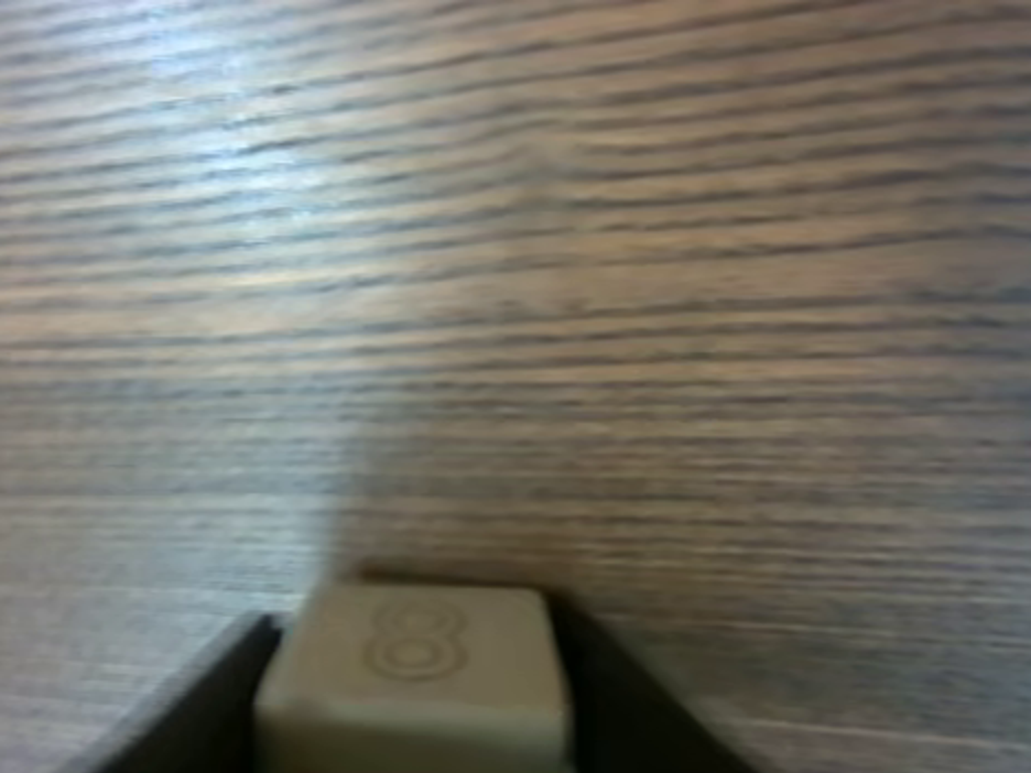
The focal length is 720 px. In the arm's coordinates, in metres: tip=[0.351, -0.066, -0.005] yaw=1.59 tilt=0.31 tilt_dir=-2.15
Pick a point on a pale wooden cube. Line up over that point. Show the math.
Pale wooden cube: at (413, 694)
Going straight down, the gripper lands at: (427, 651)
Gap right in the image ≈ 0.004 m
Gap up in the image ≈ 0.011 m (measured in the arm's xy plane; from this camera angle, the point appears below the landing spot)
Image right, in the arm's axes = (cos(yaw), sin(yaw)) = (cos(1.59), sin(1.59)) = (-0.019, 1.000)
Image up, in the arm's axes = (-sin(yaw), cos(yaw)) = (-1.000, -0.019)
Move = gap right * image right + gap up * image up = 0.004 * (-0.019, 1.000) + 0.011 * (-1.000, -0.019) = (-0.011, 0.004) m
Target = tip + move = (0.351, -0.066) + (-0.011, 0.004) = (0.340, -0.062) m
Length of the move = sqrt((-0.011)^2 + 0.004^2) = 0.012 m
Lined up before moving (within 0.02 m)? 0.012 < 0.02, so yes
